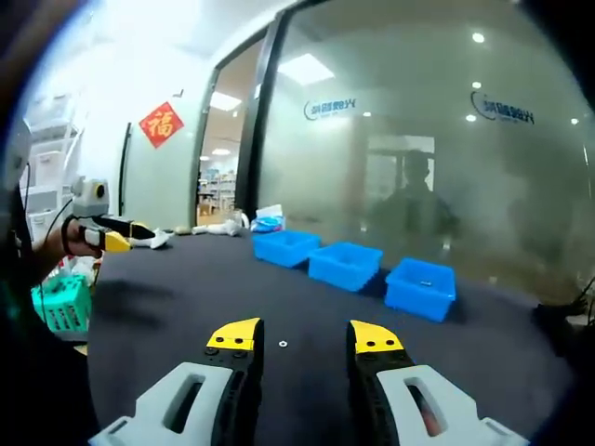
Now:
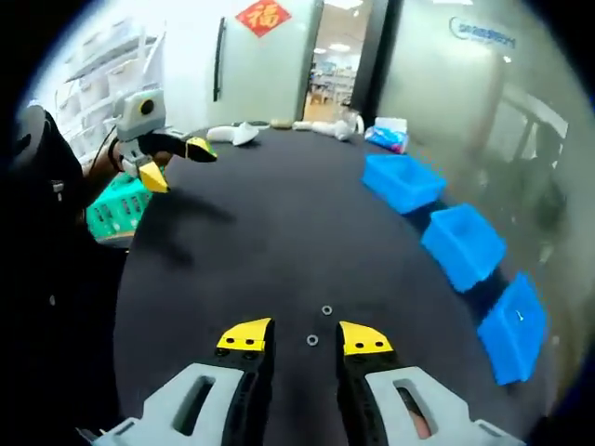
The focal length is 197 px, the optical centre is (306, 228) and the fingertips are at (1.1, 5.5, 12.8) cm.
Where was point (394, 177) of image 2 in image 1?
[279, 244]
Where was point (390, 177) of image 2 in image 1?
[276, 245]
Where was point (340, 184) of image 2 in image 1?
[239, 262]
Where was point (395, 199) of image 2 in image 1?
[283, 259]
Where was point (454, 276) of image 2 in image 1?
[345, 284]
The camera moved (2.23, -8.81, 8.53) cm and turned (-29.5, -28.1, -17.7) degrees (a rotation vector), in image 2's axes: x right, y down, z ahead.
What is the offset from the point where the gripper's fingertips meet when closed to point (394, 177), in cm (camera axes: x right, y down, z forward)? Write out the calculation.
Match in image 1: (279, 244)
Lens distortion: too large to triangulate
Depth by eye ≈ 29.6 cm
Right of the camera ≈ 14.6 cm
Down from the camera ≈ -8.4 cm
Offset = (right, down, depth) - fingertips = (14.6, -8.4, 29.6) - (1.1, 5.5, 12.8) = (13.5, -13.9, 16.8) cm
Would closing now pinch that exact spot? no
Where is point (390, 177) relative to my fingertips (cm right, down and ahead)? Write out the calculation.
Match in image 1: (276, 245)
Lens distortion: too large to triangulate
Depth by eye ≈ 30.0 cm
Right of the camera ≈ 14.1 cm
Down from the camera ≈ -8.5 cm
Offset = (right, down, depth) - fingertips = (14.1, -8.5, 30.0) - (1.1, 5.5, 12.8) = (13.0, -14.0, 17.2) cm
Would closing now pinch that exact spot? no
